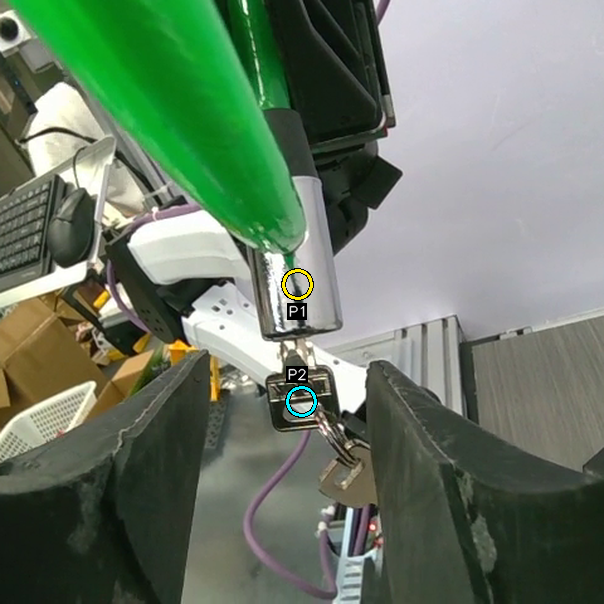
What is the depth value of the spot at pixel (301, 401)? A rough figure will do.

I'd say 142 mm.

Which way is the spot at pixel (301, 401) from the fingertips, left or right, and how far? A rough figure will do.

Roughly 5 mm right.

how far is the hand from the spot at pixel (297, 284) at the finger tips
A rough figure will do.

The fingertips are 29 mm from the spot at pixel (297, 284).

